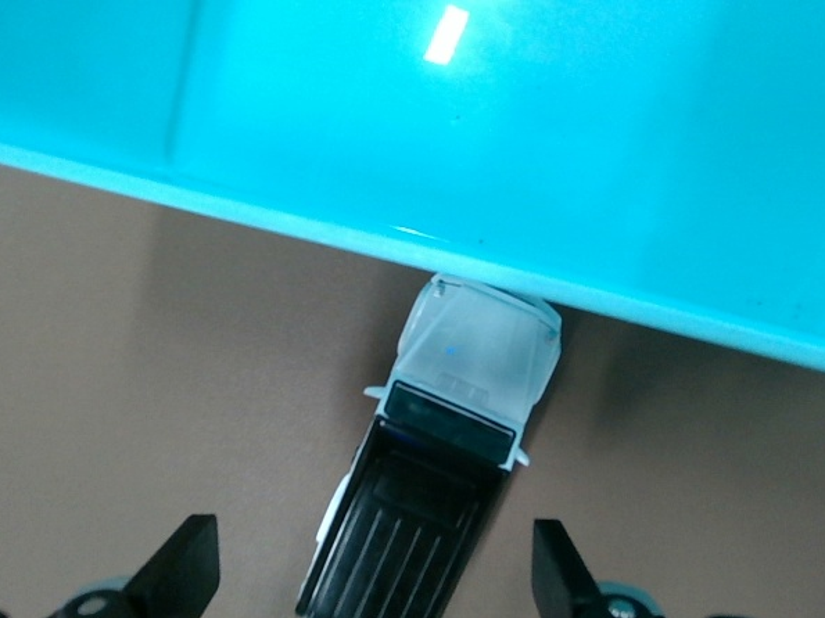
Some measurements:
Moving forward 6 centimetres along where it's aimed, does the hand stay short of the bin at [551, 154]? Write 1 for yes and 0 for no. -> 0
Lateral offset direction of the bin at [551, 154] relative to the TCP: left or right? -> Right
